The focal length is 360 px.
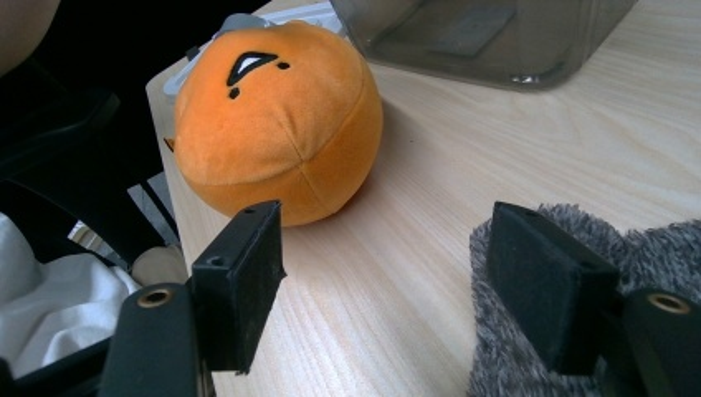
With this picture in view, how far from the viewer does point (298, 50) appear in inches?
6.93

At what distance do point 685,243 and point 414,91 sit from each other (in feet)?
0.635

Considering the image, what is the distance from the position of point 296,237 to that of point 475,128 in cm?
13.4

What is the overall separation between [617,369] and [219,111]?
16.7 cm

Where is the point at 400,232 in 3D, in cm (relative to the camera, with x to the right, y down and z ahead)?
(2.8, 1.9, 20.1)

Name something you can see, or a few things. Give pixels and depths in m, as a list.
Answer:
- cloth (653, 248): 0.132 m

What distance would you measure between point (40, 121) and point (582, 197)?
50.9 centimetres

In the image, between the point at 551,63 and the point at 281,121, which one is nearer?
the point at 281,121

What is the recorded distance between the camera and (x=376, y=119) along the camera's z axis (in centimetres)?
19.5

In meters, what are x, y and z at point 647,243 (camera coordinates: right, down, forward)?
(0.112, 0.017, 0.134)

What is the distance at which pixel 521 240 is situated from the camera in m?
0.085

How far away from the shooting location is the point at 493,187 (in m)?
0.197

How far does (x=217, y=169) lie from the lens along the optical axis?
17.0 cm

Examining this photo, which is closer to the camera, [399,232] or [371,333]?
[371,333]

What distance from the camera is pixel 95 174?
1.396ft

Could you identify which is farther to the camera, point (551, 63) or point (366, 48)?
point (366, 48)

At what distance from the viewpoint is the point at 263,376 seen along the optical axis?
6.99 inches

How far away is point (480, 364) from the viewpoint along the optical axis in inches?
5.34
